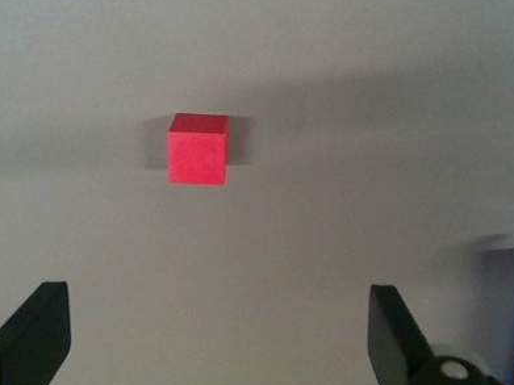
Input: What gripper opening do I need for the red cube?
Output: 3.4 centimeters
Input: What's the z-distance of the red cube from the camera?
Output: 29.0 centimeters
